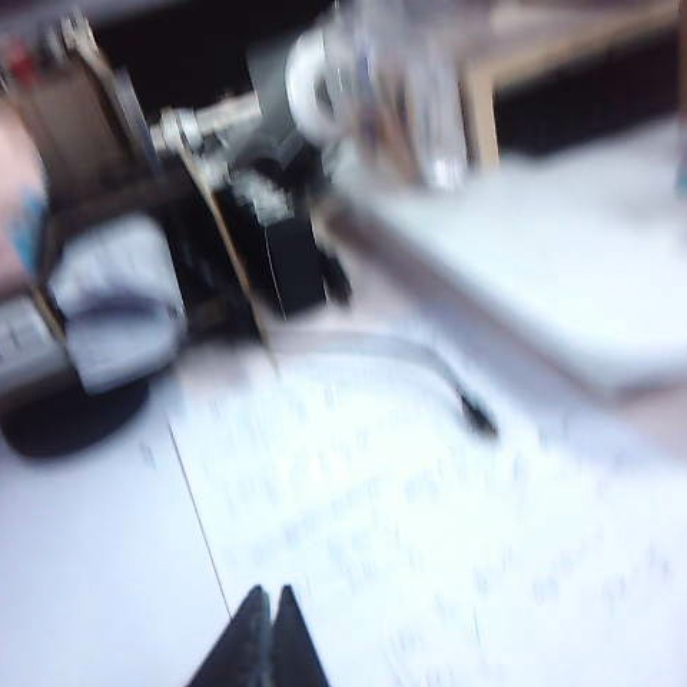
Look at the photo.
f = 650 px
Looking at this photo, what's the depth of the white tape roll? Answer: 55.2 cm
